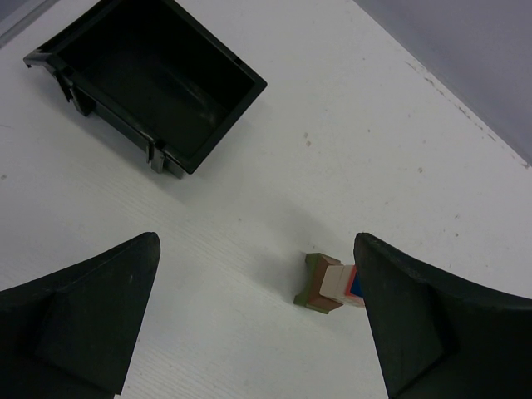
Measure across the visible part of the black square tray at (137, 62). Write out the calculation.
Real span ≈ 17.4 cm
Edges: (81, 16), (221, 138)
Span in pixels = √((221 − 81)² + (138 − 16)²) = 186 px
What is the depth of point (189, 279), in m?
0.33
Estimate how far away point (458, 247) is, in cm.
46.5
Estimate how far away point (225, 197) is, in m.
0.36
